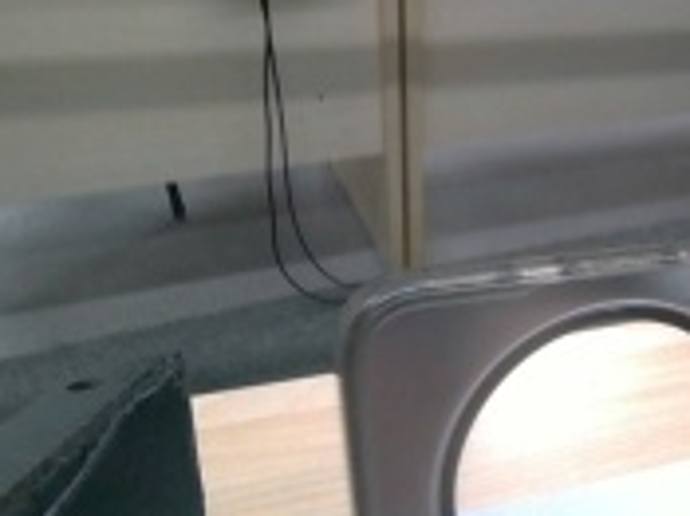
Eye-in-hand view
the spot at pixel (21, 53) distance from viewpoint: 122 cm
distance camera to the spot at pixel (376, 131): 142 cm
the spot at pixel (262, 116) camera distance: 135 cm
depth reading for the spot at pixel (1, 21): 119 cm
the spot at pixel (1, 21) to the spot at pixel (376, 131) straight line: 53 cm
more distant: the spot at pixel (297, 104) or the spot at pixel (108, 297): The spot at pixel (108, 297)
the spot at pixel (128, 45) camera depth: 125 cm
